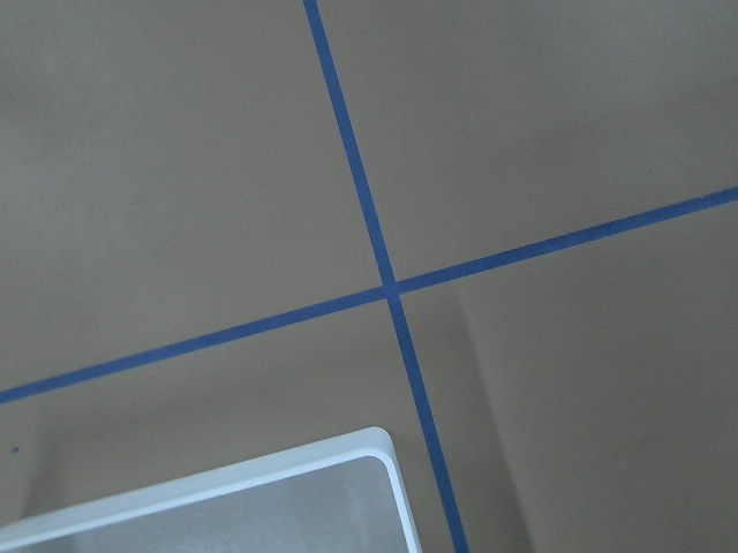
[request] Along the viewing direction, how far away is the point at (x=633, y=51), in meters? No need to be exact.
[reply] around 0.39 meters
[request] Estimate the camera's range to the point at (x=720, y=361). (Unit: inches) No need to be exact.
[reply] around 15 inches
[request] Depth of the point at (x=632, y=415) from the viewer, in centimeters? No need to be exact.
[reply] around 38 centimeters
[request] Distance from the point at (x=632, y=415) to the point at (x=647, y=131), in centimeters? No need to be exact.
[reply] around 21 centimeters
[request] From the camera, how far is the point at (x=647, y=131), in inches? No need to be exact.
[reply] around 15 inches
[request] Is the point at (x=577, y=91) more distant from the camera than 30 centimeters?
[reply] yes
